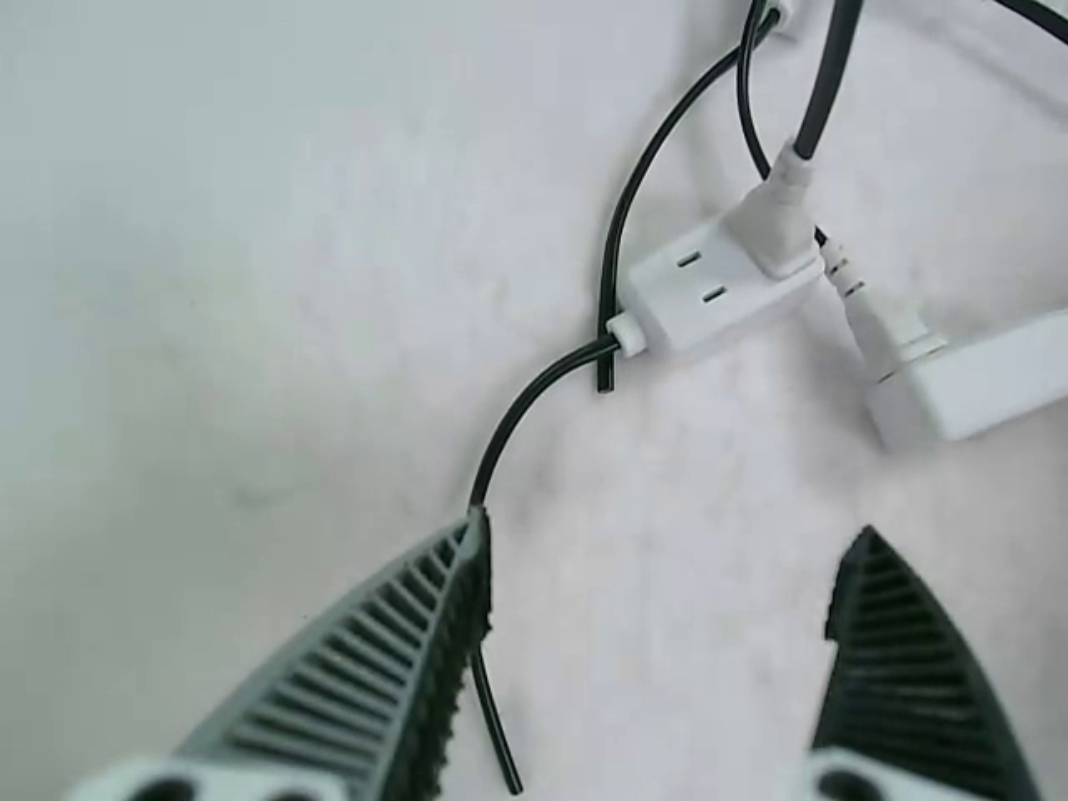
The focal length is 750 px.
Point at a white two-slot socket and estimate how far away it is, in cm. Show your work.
Location: (698, 292)
Endpoints: (683, 235), (740, 335)
Span in pixels = √((740 − 683)² + (335 − 235)²) = 115 px
True span ≈ 3.0 cm
Depth = focal length × true span / span in pixels = 750 × 3.0 / 115 = 19.6 cm
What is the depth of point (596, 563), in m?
0.19
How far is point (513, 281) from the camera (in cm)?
21.8
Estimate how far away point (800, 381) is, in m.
0.20
